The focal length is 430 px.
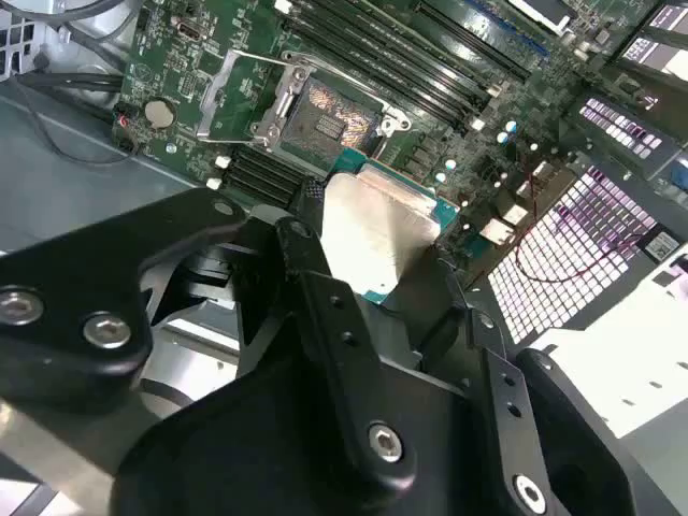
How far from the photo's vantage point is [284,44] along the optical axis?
0.925ft

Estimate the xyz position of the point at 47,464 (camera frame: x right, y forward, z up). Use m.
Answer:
(-0.039, 0.055, -0.027)

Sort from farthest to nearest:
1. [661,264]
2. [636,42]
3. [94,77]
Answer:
[94,77] → [636,42] → [661,264]

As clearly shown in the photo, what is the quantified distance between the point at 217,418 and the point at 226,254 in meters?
0.05

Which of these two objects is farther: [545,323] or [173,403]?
[173,403]

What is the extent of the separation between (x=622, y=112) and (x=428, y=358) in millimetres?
229

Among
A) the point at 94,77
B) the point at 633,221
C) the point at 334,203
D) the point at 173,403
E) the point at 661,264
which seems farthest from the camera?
the point at 173,403

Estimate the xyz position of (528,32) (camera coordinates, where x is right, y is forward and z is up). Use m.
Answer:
(0.115, 0.261, 0.138)

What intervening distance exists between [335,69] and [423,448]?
269 mm

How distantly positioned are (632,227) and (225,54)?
275 mm

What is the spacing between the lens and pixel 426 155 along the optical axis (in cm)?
31.8

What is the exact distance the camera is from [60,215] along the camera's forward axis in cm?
24.5

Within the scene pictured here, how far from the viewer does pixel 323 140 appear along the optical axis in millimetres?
317

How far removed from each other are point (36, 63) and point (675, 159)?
40.3cm

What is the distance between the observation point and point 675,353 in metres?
0.46

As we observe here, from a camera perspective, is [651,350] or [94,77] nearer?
[94,77]

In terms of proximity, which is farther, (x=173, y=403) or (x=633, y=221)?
(x=173, y=403)

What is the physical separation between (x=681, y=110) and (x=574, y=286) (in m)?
0.11

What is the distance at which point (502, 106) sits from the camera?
0.30m

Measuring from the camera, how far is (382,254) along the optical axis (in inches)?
5.74

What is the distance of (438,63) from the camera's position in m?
0.28

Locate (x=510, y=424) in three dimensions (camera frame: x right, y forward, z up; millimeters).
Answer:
(31, 79, -31)

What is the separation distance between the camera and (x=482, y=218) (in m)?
0.33
